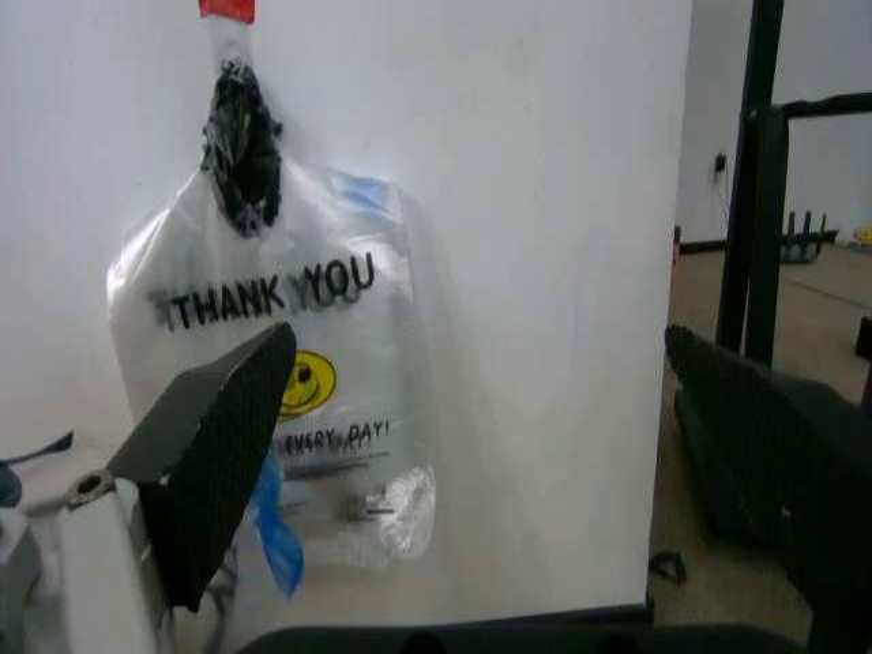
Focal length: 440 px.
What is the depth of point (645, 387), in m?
0.589
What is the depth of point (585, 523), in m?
0.631
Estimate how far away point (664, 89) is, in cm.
50.7
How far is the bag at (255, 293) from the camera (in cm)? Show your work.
Real span: about 34.0 cm
Endpoints: (110, 308), (411, 279)
Span in pixels = sqrt((411 - 110)^2 + (308 - 279)^2) = 302 px
Depth = focal length * real span / span in pixels = 440 * 34.0 / 302 = 49.5 cm
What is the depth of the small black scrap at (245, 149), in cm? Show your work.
Real span: about 8.1 cm
Endpoints: (205, 149), (277, 149)
Span in pixels = 277 - 205 = 72 px
Depth = focal length * real span / span in pixels = 440 * 8.1 / 72 = 49.5 cm
